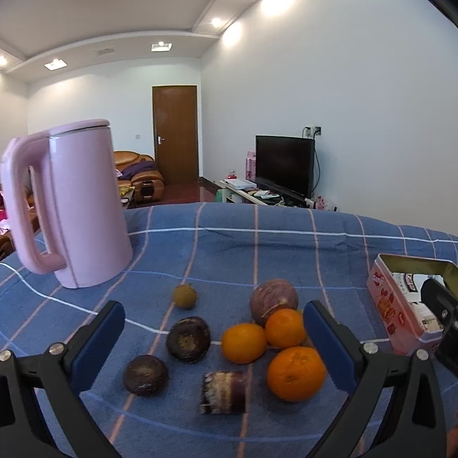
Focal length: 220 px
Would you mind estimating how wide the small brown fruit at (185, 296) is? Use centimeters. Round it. 3 cm
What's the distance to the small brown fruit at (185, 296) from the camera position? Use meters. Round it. 0.22 m
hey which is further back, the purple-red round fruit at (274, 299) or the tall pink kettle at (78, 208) the tall pink kettle
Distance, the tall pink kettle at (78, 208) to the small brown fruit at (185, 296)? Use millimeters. 165 mm
